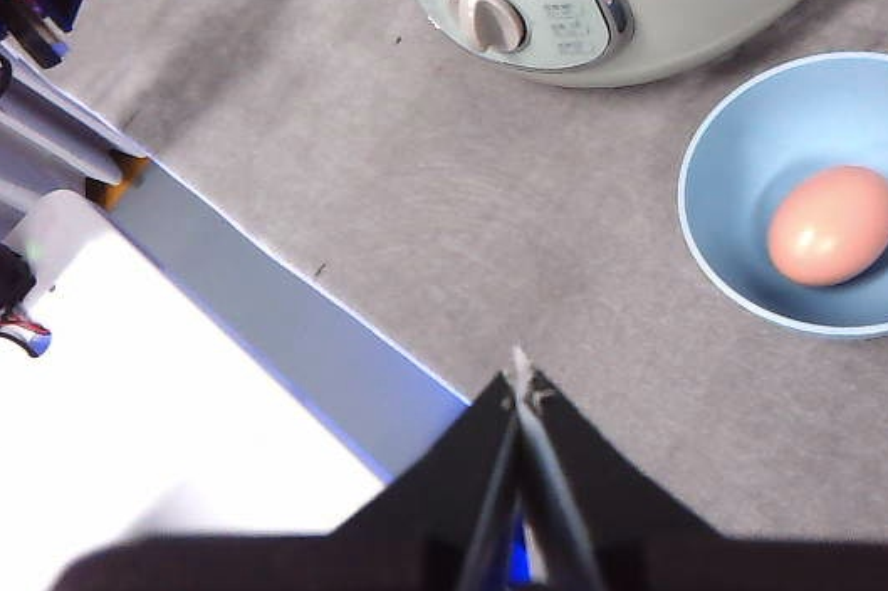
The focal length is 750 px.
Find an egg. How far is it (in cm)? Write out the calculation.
Pixel: (831, 225)
Opposite edges: (833, 167), (833, 284)
Span in the image = 284 - 167 = 117 px
Physical span ≈ 4.9 cm
Distance from the camera = focal length × physical span / span in the image = 750 × 4.9 / 117 = 31.4 cm
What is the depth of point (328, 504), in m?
0.38
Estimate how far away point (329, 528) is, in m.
0.38
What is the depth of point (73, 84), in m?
0.58
